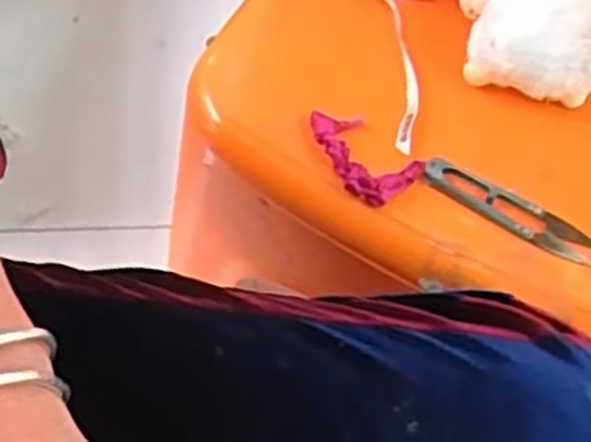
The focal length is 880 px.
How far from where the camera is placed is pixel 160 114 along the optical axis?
3.014ft

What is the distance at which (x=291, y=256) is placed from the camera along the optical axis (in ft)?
1.74

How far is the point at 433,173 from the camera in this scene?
1.683 feet

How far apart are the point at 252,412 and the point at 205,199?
25.6cm

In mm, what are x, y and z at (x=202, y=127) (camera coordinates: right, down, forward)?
(-57, -57, 536)

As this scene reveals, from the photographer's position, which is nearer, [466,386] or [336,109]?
[466,386]

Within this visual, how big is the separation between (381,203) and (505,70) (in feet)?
0.40

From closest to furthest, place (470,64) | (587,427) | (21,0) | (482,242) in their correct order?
(587,427), (482,242), (470,64), (21,0)

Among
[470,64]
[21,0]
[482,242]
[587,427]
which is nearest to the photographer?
[587,427]

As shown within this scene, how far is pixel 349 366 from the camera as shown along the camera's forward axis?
32.3 cm

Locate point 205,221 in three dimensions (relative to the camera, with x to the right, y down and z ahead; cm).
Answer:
(-5.8, 0.0, 56.1)

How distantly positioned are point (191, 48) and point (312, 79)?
433 mm

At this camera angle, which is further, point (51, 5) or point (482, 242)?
point (51, 5)

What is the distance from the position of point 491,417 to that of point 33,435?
0.15 m

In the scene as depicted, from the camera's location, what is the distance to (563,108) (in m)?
0.56

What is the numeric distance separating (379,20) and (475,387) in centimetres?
31.2

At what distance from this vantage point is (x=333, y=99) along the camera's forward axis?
20.95 inches

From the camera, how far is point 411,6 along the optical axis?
0.60 m

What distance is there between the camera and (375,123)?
0.53 meters

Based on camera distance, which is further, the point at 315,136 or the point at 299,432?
the point at 315,136

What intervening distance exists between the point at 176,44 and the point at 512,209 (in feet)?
1.77

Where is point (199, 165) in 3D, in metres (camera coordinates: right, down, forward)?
(-0.059, -0.035, 0.542)

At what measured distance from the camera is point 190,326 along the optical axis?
33.7 cm
